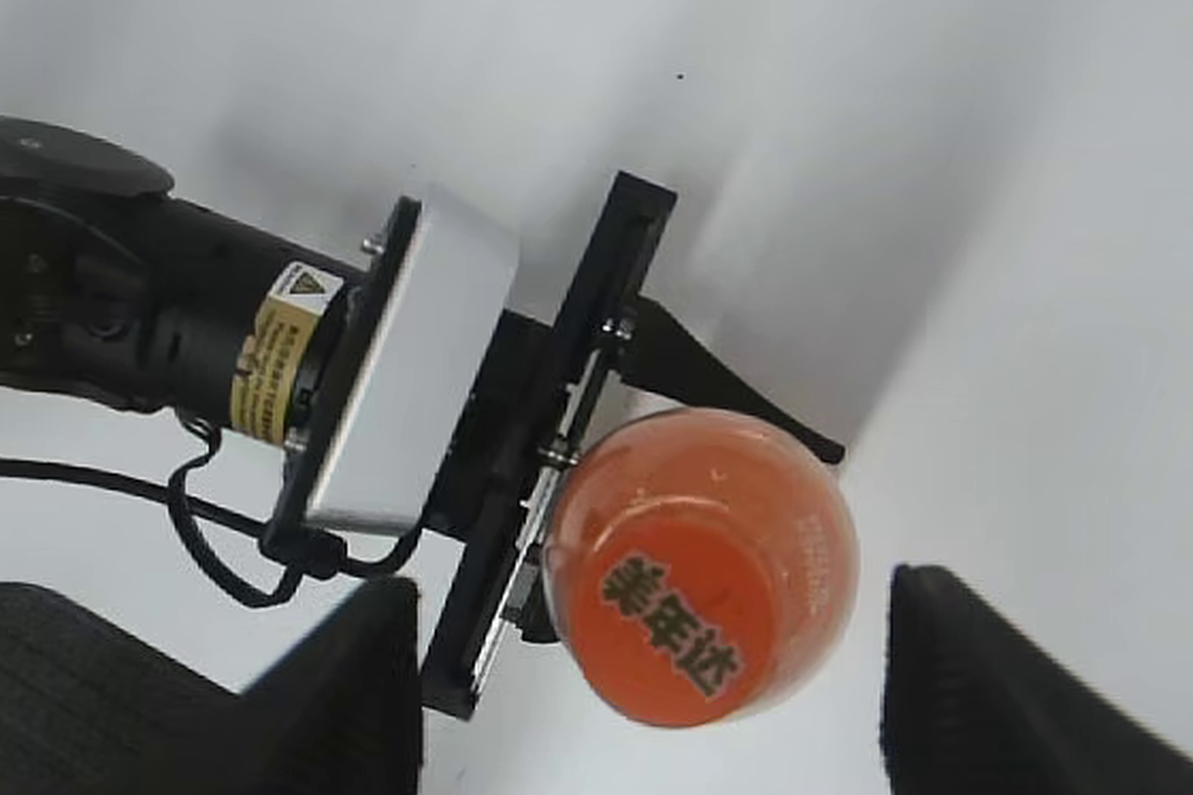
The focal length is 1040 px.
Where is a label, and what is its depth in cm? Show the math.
Location: (303, 290)
Endpoints: (247, 432), (311, 268)
Apparent size = sqrt((311 - 247)**2 + (432 - 268)**2) = 176 px
Actual size ~ 4.7 cm
Depth = focal length * actual size / apparent size = 1040 * 4.7 / 176 = 27.8 cm
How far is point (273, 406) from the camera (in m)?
0.275
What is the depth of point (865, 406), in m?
0.369
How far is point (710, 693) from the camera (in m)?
0.142
